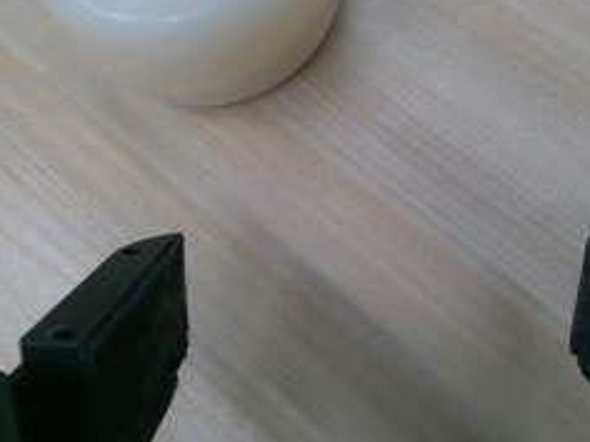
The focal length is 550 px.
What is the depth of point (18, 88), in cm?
13.7
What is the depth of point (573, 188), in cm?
12.1
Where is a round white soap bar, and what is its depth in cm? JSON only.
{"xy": [196, 6], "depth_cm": 9.7}
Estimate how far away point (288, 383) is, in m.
0.119
